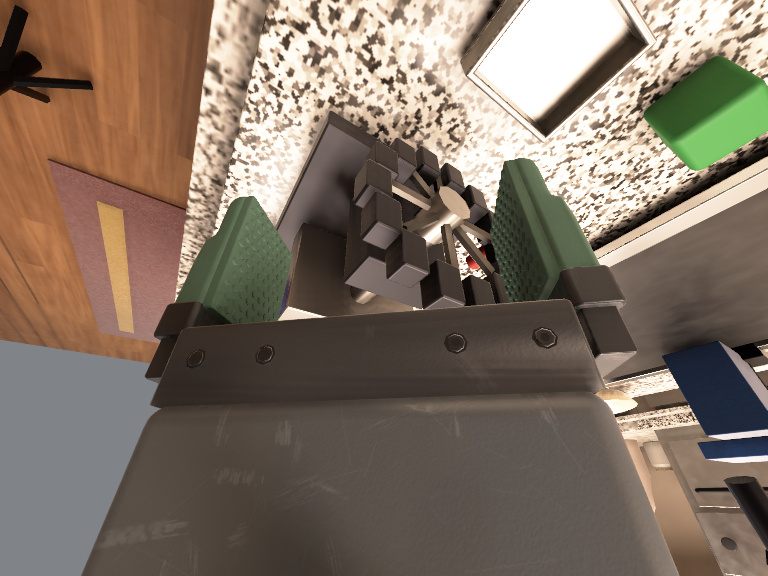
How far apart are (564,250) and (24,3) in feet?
5.149

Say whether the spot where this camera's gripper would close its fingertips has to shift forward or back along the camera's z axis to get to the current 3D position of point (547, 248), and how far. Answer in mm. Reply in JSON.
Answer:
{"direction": "back", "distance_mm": 46}

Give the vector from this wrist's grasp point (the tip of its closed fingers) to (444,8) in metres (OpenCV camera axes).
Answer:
(0.041, -0.150, 0.065)

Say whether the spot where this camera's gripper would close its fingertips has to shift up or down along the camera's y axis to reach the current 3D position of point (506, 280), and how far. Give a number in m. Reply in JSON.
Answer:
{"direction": "down", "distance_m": 0.028}

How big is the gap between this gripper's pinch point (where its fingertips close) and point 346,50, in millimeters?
162

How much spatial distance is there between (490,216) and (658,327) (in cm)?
51.6

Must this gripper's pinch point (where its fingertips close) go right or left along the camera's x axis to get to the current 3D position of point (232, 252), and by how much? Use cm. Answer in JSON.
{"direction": "left", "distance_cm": 5.0}

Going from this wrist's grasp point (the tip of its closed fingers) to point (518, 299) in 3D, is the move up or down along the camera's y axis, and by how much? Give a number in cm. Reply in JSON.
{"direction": "down", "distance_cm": 3.5}

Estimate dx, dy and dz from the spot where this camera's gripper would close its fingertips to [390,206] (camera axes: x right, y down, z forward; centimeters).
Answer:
(0.5, -1.5, 4.0)

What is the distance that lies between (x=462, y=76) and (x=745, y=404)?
71.2cm

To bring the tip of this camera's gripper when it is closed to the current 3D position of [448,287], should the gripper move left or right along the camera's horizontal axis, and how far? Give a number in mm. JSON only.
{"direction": "right", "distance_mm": 36}

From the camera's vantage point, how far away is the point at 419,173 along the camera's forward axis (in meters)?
0.227

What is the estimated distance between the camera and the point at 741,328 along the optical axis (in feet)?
1.774

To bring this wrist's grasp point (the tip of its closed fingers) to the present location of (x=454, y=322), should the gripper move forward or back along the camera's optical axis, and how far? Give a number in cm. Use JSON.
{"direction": "back", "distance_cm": 6.2}

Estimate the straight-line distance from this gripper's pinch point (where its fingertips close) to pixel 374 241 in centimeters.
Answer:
4.0

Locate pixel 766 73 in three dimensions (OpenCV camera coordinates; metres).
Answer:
(0.289, -0.162, 0.225)

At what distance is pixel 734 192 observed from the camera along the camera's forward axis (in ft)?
0.921

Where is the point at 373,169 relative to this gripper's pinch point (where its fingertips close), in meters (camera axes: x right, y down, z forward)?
(-0.005, -0.039, 0.049)

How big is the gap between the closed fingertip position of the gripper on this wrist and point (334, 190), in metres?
0.172

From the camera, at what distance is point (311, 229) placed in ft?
1.018
